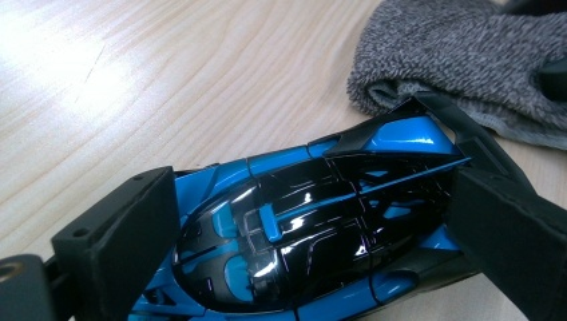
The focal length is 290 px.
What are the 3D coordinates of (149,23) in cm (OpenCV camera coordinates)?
(-8.9, -9.0, 19.0)

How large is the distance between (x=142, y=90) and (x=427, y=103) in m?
0.143

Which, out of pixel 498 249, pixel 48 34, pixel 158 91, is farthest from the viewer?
pixel 48 34

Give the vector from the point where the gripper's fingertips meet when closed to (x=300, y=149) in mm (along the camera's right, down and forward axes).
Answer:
(-3, -12, 2)

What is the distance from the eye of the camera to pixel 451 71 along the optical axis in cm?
13.3

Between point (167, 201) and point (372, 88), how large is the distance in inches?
4.38

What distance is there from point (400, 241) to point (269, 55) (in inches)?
5.23

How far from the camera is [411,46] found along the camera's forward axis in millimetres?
142

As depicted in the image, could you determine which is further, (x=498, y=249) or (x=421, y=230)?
(x=421, y=230)

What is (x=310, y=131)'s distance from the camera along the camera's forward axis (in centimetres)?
14.8

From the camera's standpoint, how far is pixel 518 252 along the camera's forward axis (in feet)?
0.206

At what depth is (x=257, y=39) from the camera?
0.607ft

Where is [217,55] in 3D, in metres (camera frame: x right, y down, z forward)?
(-0.040, -0.064, 0.176)

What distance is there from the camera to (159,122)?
14.8 cm

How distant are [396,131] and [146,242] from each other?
0.095m

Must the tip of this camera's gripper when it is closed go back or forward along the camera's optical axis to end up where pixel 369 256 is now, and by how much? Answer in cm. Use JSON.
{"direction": "back", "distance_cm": 2.7}

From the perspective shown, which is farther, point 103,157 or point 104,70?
point 104,70

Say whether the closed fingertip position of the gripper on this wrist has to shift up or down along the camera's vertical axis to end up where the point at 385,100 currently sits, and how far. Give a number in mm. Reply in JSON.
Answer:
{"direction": "up", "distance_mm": 38}

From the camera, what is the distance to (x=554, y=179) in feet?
0.454

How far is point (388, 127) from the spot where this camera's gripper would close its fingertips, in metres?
0.038

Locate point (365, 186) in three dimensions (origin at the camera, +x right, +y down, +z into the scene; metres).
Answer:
(0.027, 0.008, 0.095)

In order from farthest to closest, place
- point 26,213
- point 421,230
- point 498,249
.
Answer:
1. point 26,213
2. point 421,230
3. point 498,249

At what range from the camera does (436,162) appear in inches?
4.17

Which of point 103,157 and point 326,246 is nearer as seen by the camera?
point 326,246

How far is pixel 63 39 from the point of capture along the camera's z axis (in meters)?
0.178

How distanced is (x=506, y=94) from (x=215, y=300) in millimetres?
148
